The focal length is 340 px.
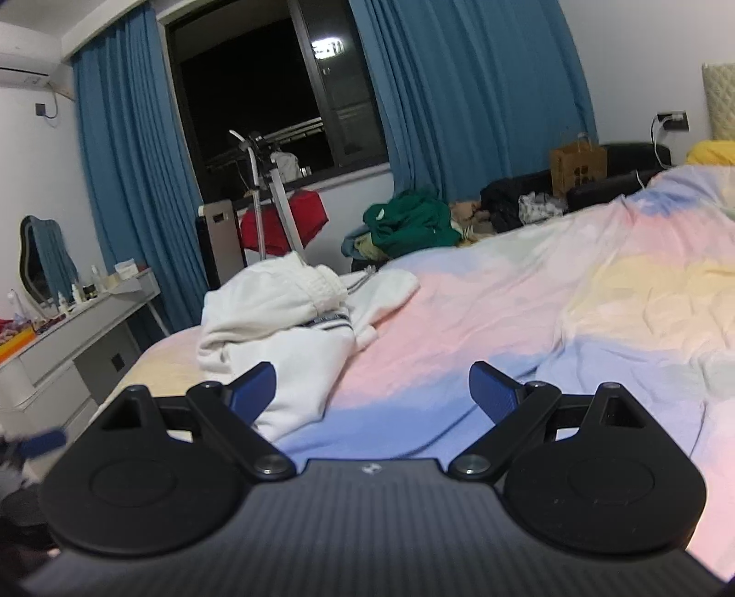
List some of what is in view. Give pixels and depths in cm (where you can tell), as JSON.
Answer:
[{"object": "brown paper bag", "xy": [577, 167], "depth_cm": 156.1}, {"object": "garment rack", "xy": [282, 205], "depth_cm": 129.5}, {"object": "white dresser", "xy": [74, 340]}]

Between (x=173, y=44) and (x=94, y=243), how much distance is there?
1520 mm

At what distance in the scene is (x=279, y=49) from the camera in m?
1.787

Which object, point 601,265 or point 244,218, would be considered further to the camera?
point 244,218

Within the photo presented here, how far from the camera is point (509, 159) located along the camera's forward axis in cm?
180.7

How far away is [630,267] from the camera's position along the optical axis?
48.5 centimetres

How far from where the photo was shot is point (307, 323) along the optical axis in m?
0.502

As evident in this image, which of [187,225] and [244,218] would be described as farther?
[187,225]

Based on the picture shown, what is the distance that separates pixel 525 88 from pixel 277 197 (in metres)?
1.625

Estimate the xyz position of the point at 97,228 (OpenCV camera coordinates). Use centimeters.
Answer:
(-193.1, -43.8, 176.9)

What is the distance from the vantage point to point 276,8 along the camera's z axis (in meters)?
1.630

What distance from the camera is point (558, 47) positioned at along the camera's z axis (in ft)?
5.195

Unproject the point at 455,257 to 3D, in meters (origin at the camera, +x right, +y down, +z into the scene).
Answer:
(0.174, -0.070, 0.708)

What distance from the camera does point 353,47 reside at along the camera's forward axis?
1.744m

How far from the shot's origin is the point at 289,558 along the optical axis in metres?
0.039

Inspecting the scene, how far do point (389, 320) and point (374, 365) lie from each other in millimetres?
129

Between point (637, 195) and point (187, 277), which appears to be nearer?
point (637, 195)

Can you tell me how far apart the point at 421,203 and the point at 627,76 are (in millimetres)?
1514
